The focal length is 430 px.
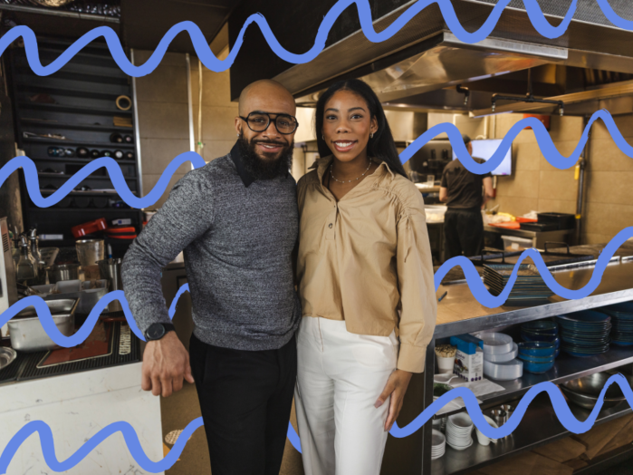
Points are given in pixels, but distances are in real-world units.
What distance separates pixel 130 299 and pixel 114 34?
942mm

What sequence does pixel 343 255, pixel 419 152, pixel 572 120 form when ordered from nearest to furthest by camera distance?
pixel 343 255 < pixel 572 120 < pixel 419 152

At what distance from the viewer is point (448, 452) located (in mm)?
2111

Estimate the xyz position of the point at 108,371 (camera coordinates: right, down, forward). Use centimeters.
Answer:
(-67, 43, 140)

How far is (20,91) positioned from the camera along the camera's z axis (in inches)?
171

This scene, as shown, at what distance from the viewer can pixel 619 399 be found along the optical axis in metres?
2.44

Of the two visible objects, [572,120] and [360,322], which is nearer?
[360,322]

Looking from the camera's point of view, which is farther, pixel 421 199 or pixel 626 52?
pixel 626 52

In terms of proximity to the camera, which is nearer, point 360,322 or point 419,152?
point 360,322

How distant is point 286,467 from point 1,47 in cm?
225

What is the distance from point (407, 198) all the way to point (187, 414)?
2.26 m

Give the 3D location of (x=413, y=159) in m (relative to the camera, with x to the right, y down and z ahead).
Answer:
(1.42, -1.15, 6.25)

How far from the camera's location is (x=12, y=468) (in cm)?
131

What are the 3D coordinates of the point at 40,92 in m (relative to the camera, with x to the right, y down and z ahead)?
(-2.78, -1.46, 4.42)

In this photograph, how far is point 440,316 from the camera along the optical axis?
1834 millimetres

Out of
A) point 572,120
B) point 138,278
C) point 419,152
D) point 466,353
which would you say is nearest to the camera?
point 138,278

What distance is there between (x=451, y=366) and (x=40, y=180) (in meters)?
4.36

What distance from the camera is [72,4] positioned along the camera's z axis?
3.83 meters

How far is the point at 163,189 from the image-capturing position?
73.0 inches

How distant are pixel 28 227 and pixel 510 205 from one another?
5686mm

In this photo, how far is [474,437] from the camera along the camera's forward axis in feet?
7.26

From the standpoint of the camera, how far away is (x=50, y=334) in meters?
1.49

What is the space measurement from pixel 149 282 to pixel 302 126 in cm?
548
